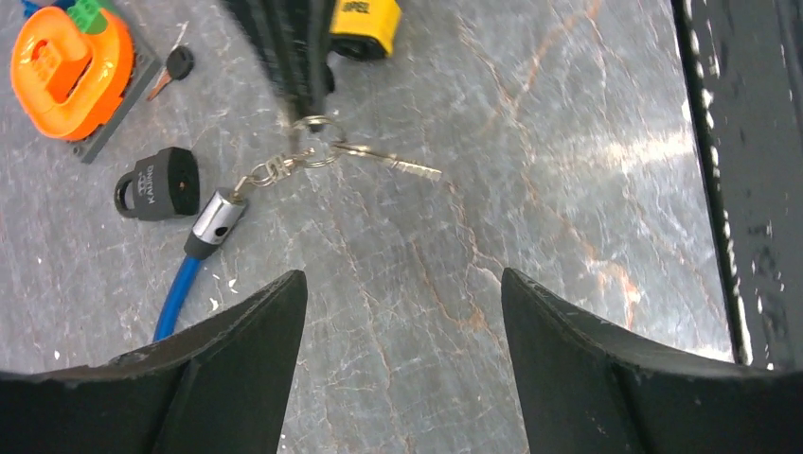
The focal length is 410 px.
To place a cup beside the black padlock on the side away from the key seen at (x=391, y=161), should it go right or left of the black padlock in the image?

left

Would a gripper entering from the left border of the photo reach the black padlock sooner than one entering from the right border?

yes

